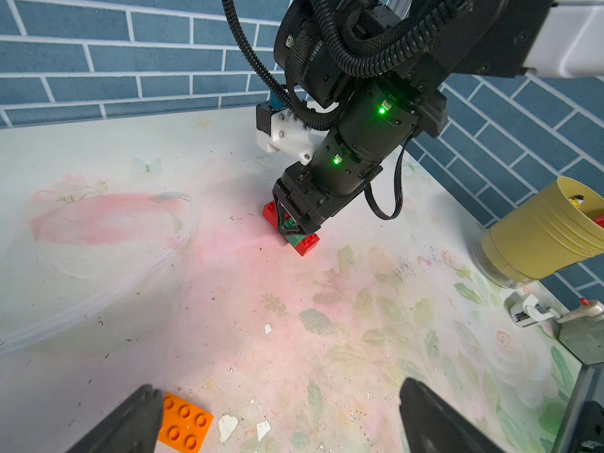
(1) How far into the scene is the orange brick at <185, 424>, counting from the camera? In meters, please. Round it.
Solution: About 0.20 m.
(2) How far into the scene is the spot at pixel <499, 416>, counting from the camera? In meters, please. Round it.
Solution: About 0.34 m.
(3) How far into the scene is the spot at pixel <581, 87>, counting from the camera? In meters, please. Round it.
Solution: About 0.48 m.
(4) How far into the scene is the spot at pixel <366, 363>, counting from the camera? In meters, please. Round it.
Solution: About 0.31 m.
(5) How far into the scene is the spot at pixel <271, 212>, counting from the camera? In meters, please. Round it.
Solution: About 0.35 m.
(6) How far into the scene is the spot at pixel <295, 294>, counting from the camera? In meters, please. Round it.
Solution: About 0.33 m.
